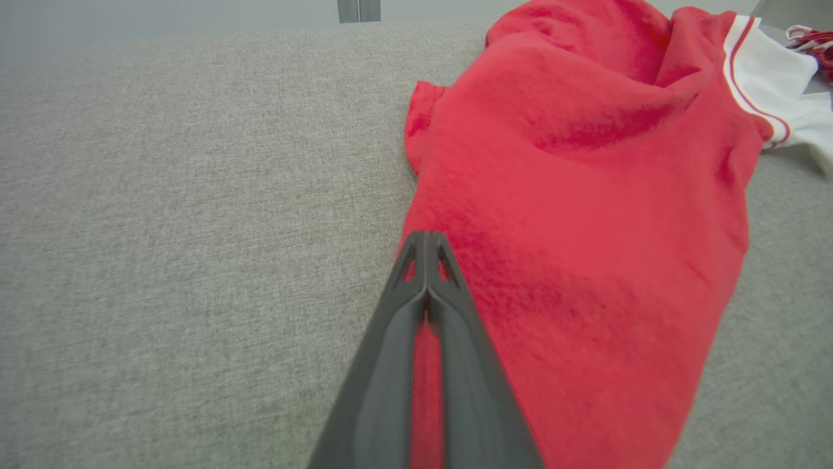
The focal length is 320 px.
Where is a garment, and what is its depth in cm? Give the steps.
Position in the image: (582, 150)
Edges: (410, 103), (733, 289)
Span in pixels = sqrt((733 - 410)**2 + (289 - 103)**2) = 373 px
Physical span ~ 17.2 cm
Depth = focal length * physical span / span in pixels = 320 * 17.2 / 373 = 14.8 cm
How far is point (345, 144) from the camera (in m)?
0.167
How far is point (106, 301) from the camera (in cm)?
11.3
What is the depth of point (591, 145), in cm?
15.7
